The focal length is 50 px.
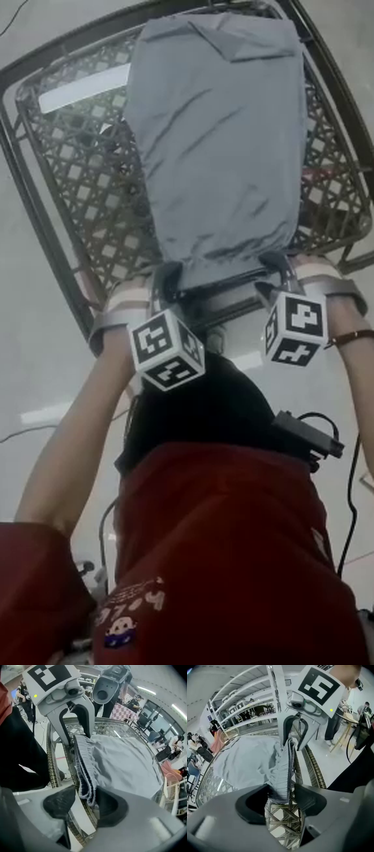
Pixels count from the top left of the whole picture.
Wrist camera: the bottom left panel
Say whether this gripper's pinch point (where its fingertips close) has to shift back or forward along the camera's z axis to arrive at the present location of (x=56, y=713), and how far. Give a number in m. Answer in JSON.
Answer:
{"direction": "back", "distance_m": 0.031}

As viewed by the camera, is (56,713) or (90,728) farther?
(90,728)

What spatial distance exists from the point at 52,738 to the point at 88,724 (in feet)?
0.403

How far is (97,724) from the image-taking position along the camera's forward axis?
291 mm

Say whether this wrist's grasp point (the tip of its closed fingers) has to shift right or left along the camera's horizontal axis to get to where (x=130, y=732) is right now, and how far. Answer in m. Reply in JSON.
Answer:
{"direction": "right", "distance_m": 0.315}

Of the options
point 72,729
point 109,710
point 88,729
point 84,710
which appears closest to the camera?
point 84,710

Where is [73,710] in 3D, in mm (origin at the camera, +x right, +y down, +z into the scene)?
(-51, -130, 112)

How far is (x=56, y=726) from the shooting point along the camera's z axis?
0.294 ft

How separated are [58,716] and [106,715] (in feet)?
3.966

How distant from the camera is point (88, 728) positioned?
12.9cm

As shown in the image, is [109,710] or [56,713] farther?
[109,710]

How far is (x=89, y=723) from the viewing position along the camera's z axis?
12.2 cm

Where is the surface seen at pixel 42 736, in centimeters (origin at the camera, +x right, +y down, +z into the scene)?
(-110.7, -50.0, 84.5)

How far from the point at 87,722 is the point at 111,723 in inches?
12.26

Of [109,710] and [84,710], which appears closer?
[84,710]

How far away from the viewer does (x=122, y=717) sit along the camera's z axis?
105.5cm

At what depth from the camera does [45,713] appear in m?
0.064

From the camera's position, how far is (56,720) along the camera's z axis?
0.082 metres

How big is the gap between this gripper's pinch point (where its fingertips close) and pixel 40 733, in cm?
155.4

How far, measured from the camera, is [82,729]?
22.5 cm

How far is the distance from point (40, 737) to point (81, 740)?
1.351 m

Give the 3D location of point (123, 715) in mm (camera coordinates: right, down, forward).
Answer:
(717, -989, 1013)

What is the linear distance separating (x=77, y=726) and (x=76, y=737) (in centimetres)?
14.2

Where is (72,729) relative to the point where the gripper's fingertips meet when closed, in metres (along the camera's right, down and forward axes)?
(-0.071, -0.182, 0.106)

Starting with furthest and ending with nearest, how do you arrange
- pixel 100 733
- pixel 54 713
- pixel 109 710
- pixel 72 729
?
pixel 109 710, pixel 100 733, pixel 72 729, pixel 54 713

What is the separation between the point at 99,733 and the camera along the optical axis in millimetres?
264
